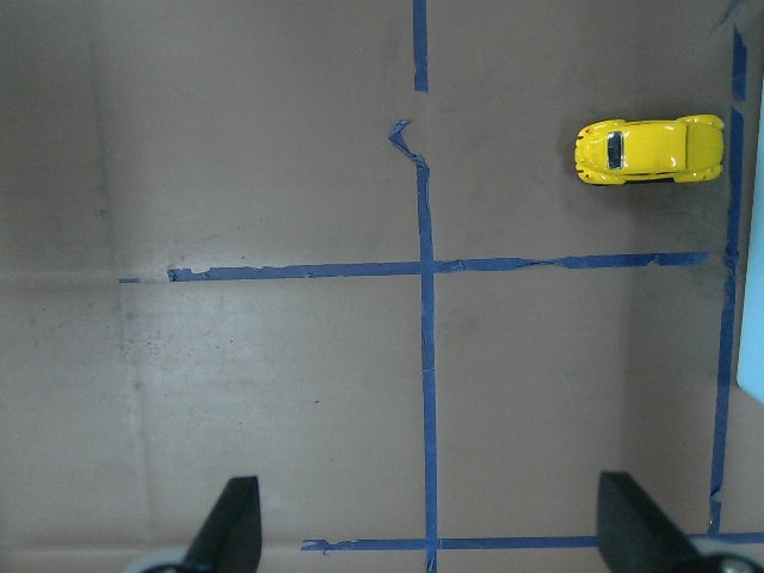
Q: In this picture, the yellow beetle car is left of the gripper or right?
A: Right
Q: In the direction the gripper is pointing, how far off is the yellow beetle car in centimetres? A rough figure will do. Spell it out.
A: Twenty-five centimetres
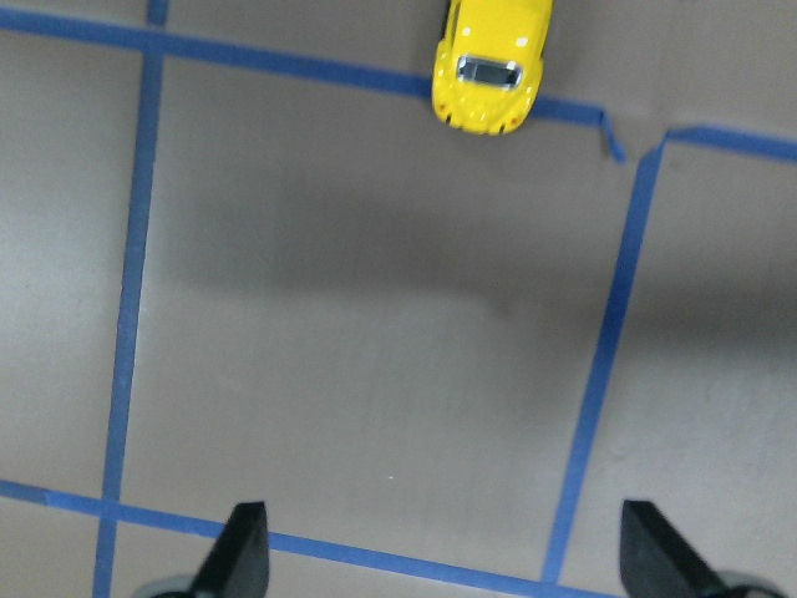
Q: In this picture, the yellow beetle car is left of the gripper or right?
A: Right
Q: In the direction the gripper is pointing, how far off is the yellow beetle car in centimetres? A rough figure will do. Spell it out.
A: Ten centimetres
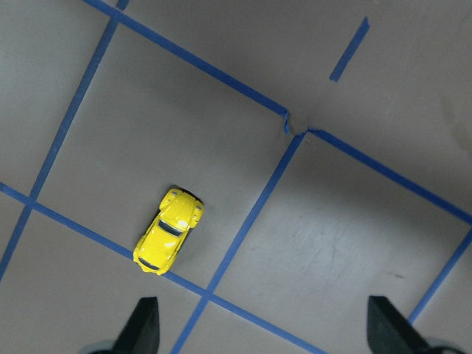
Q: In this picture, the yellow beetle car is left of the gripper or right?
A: Left
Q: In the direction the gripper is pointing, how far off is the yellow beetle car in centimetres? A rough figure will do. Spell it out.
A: Twenty-one centimetres
